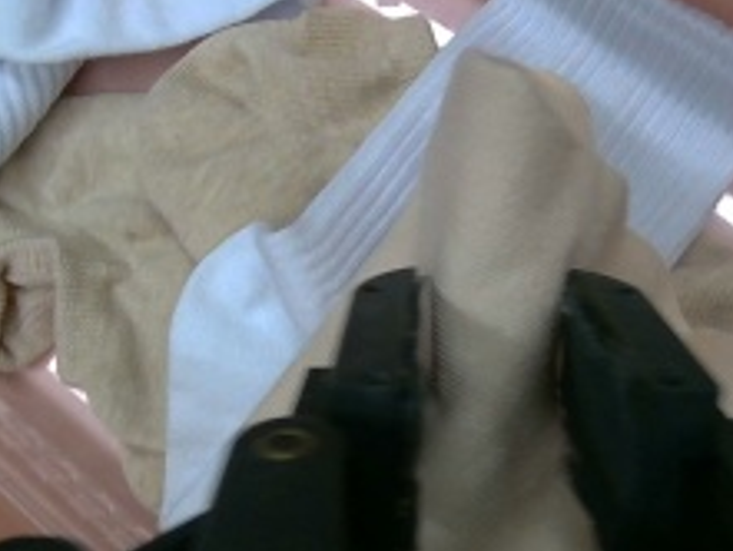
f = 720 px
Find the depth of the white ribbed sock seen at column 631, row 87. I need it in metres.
Approx. 0.156 m
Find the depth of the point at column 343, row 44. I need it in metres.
Approx. 0.169 m
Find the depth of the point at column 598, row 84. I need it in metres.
Approx. 0.157 m
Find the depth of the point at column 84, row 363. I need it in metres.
Approx. 0.163 m
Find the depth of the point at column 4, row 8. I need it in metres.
Approx. 0.172 m
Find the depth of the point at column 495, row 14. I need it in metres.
Approx. 0.162 m
